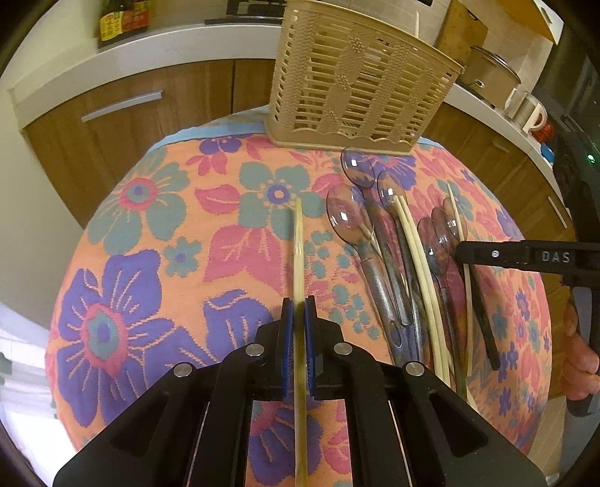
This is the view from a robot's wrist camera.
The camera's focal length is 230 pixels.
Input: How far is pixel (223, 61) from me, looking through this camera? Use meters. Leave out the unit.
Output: 0.225
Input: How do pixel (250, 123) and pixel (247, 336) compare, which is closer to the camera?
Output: pixel (247, 336)
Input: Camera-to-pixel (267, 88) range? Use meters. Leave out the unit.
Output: 0.285
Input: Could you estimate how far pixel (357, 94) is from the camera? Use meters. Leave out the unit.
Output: 0.171
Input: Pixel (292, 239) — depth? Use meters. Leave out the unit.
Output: 0.160
